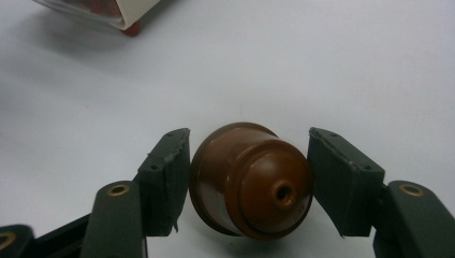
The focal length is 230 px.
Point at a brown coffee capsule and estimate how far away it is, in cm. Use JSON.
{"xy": [252, 182], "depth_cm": 7.2}
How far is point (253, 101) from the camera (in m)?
0.157
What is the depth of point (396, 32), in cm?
19.2
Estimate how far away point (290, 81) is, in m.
0.166
